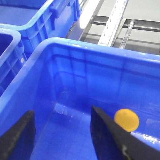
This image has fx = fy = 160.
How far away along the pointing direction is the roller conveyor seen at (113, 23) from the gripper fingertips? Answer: 414 mm
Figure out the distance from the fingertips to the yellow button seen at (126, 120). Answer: 178 mm
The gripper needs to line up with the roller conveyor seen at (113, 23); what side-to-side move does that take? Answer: right by 161 mm
